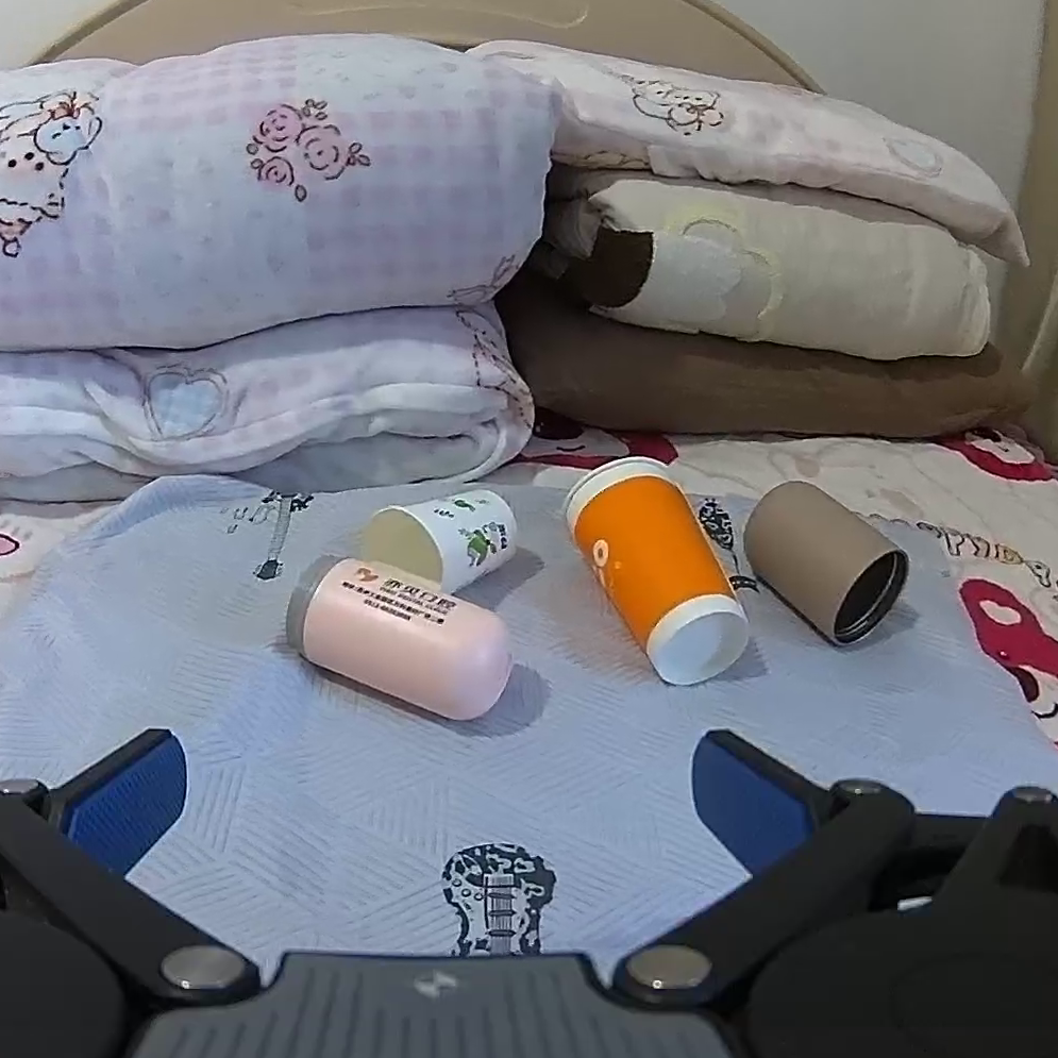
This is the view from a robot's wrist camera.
> To push the white paper cup at (448, 541) toward the orange cup at (642, 541), should I put my hand on the right or left side of the white paper cup at (448, 541), as seen from the camera?
left
> With x increasing toward the image's left edge, which of the white paper cup at (448, 541) or the orange cup at (642, 541) has the larger x?
the white paper cup
